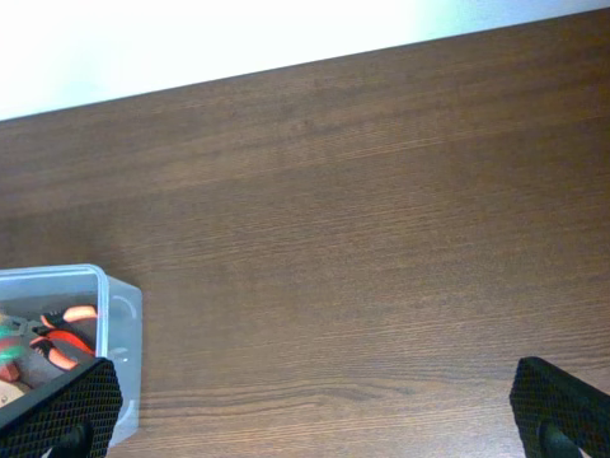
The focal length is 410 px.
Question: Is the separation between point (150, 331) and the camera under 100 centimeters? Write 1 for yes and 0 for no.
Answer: 1

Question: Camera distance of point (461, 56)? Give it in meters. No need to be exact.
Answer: 0.53 meters

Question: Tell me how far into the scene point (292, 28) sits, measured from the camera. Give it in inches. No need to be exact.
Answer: 19 inches

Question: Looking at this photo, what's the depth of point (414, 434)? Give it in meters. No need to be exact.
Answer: 0.42 meters

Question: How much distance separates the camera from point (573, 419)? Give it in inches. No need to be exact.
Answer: 3 inches

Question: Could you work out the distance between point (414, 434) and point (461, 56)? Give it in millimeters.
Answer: 454 millimeters

